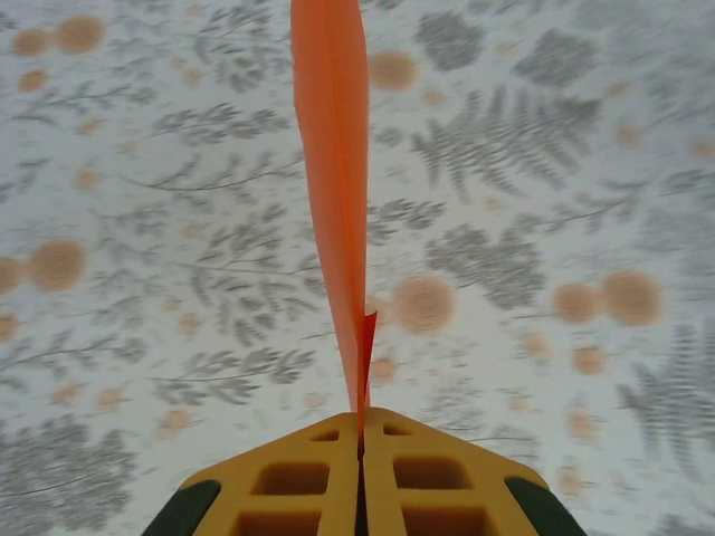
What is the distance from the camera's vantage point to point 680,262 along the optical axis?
1.034 ft

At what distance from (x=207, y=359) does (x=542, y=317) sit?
0.231 metres

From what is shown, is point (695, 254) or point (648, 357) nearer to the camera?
point (648, 357)

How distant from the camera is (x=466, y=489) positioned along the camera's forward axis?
63mm

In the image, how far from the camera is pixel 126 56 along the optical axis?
14.29 inches

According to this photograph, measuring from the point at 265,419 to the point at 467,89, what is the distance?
0.964 feet

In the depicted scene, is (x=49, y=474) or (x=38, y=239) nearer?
(x=49, y=474)

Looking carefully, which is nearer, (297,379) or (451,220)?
(297,379)

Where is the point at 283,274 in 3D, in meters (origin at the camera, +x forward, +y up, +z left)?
(0.312, -0.004, 0.049)

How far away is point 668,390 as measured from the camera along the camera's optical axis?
291 mm

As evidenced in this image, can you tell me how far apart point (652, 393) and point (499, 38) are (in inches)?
11.76

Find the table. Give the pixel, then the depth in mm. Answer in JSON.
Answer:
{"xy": [581, 168], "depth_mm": 336}

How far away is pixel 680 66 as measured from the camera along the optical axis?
0.362m

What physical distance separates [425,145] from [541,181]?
0.092 metres

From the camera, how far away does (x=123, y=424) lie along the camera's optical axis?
284mm

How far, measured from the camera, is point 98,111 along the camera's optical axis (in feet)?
1.144

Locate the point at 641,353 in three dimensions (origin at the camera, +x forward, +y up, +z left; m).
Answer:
(0.297, -0.058, -0.197)

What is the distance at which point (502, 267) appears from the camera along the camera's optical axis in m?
0.314
